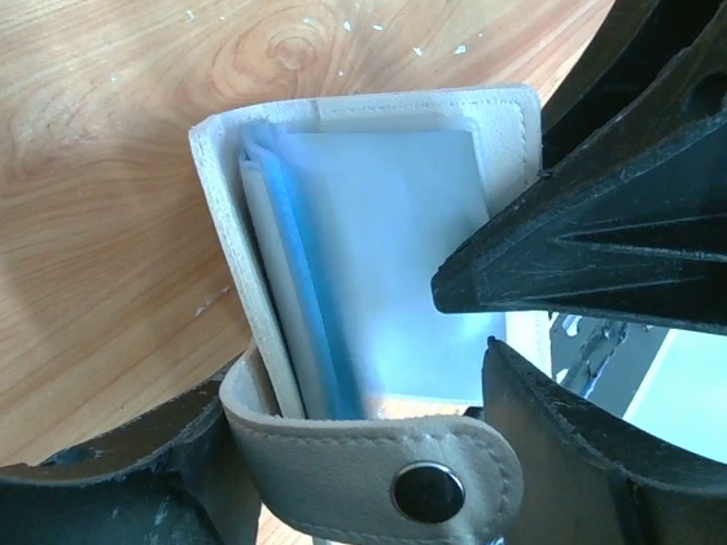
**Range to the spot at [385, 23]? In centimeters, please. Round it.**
20 centimeters.

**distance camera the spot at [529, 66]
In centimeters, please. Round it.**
26 centimeters.

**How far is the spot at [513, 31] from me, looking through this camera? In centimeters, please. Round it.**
25 centimeters.

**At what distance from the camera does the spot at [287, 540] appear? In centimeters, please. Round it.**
19 centimeters.

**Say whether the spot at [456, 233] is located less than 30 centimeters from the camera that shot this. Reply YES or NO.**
YES.

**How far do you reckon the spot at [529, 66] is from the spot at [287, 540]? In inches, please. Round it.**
9 inches.

